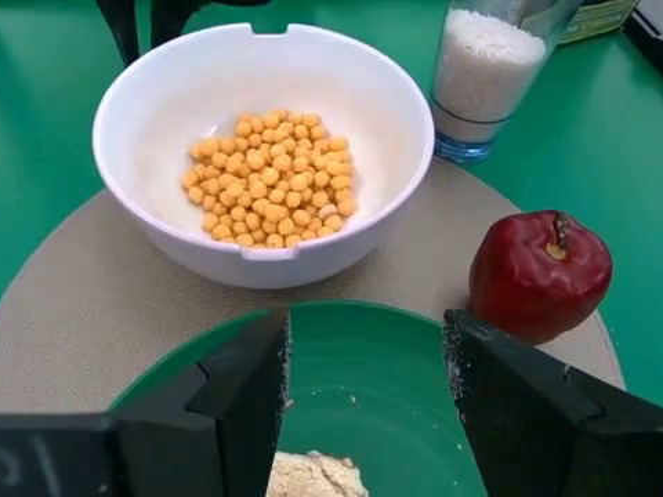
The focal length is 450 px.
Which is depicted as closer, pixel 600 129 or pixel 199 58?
pixel 199 58

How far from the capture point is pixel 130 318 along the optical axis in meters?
0.272

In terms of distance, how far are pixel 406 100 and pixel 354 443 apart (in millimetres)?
199

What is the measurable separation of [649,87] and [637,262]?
0.235 metres

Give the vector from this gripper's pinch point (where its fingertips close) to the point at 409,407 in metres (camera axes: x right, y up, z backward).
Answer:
(0.033, -0.068, -0.136)

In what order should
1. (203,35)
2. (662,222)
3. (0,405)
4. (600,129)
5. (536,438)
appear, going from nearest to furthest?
(536,438), (0,405), (203,35), (662,222), (600,129)

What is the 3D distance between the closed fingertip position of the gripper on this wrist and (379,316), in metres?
0.139

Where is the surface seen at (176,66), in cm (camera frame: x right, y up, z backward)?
(-9.8, 11.4, -28.1)

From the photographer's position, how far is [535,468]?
2.67 inches

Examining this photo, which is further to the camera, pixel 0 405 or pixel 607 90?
pixel 607 90

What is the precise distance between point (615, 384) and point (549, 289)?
103 mm

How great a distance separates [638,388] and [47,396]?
1.125ft

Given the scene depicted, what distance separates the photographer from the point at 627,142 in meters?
0.399

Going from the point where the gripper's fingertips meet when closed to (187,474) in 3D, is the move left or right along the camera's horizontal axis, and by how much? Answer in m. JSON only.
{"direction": "left", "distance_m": 0.025}

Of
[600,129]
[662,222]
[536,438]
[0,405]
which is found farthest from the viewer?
[600,129]

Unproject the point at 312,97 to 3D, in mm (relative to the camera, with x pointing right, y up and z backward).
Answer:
(-14, 109, -323)

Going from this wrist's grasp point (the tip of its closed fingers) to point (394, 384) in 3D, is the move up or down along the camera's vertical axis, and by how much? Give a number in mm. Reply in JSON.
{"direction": "down", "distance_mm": 56}

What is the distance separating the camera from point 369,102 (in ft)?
0.988

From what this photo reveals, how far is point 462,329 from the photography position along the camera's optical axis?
0.093 metres

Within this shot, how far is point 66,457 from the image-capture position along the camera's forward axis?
0.033 meters

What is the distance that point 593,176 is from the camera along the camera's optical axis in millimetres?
372

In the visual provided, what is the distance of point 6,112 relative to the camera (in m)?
0.370

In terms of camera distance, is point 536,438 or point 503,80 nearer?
point 536,438

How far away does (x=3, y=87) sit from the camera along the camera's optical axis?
1.274 ft

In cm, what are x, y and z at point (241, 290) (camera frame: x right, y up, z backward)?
(-5.8, -2.7, -28.9)

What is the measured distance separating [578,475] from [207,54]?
303mm

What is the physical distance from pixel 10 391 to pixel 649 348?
0.383 metres
